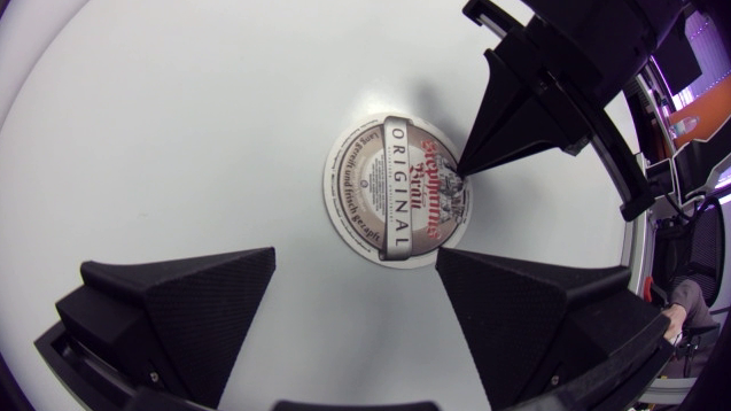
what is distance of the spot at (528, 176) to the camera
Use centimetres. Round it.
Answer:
20
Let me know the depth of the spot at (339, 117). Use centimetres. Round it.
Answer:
16
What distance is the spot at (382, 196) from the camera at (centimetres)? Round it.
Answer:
16
